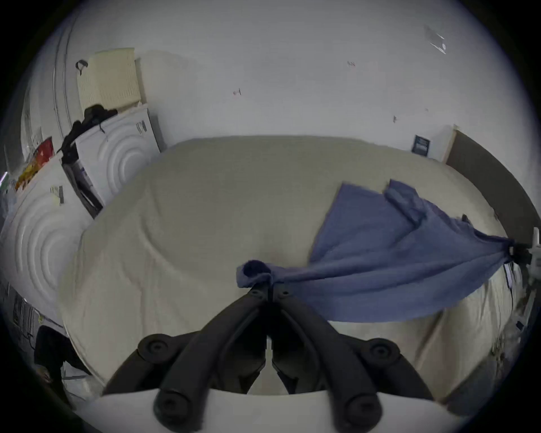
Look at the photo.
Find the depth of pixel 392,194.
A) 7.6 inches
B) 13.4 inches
B)
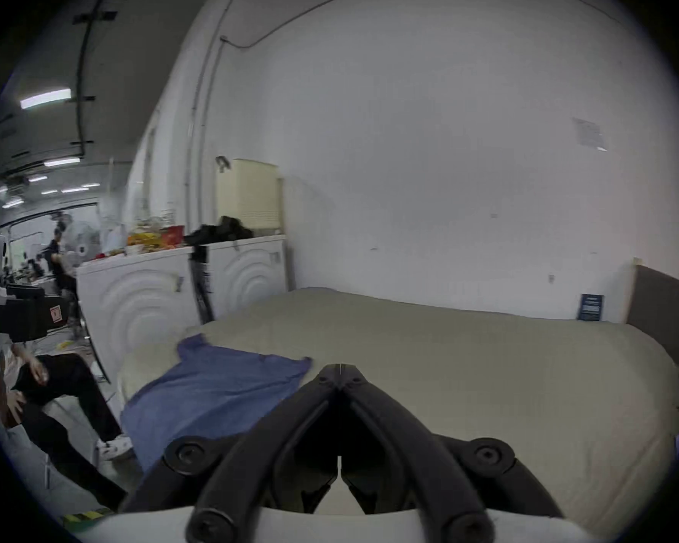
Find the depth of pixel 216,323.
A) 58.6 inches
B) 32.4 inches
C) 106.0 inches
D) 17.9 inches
B)
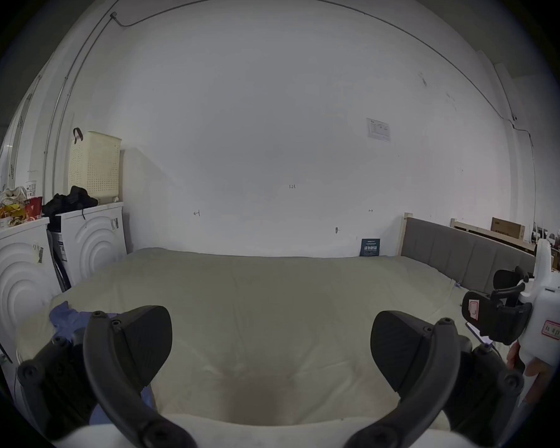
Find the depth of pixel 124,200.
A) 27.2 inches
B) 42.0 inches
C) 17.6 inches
B)
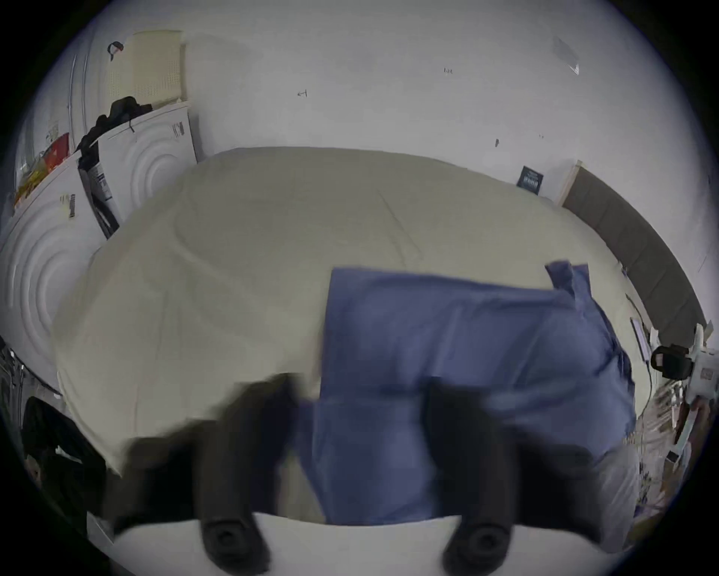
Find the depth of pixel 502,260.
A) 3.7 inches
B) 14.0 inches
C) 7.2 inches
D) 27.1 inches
B)
